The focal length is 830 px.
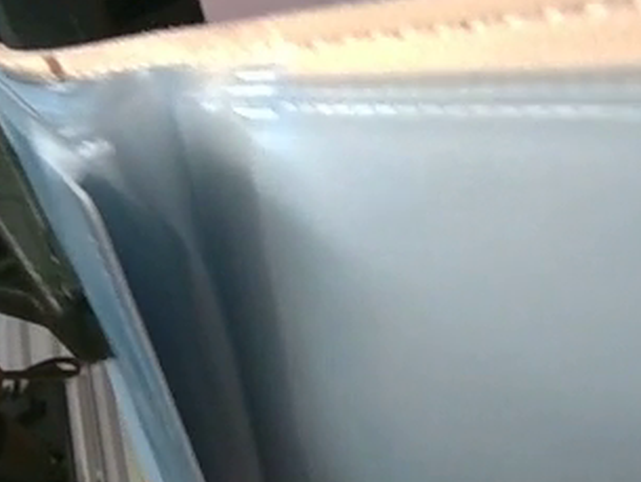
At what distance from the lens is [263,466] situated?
11.3cm

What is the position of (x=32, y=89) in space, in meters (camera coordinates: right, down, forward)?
(-0.036, -0.019, 0.102)

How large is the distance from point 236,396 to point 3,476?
1.515 feet

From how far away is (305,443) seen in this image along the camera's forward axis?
10.2cm

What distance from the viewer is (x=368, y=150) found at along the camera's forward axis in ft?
0.238

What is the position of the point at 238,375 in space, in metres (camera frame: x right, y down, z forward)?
(-0.011, 0.018, 0.108)

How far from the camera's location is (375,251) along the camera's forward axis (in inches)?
3.05

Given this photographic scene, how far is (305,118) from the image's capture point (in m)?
0.076

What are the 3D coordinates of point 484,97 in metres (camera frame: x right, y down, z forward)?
(0.012, -0.010, 0.063)

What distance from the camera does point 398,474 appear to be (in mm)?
91

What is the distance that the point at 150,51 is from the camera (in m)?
0.089

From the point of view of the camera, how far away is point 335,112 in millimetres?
74

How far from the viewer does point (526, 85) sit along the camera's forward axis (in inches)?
2.39

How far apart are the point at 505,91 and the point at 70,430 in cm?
58.0
